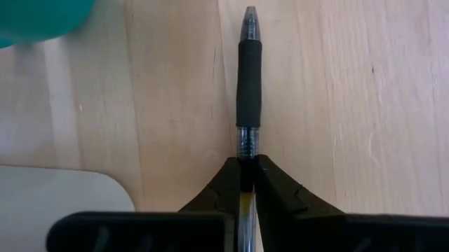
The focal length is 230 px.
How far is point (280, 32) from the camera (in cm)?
8.4
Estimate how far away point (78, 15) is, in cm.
9.2
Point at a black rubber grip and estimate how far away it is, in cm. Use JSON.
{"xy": [250, 46], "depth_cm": 8.4}
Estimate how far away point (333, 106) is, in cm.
8.7
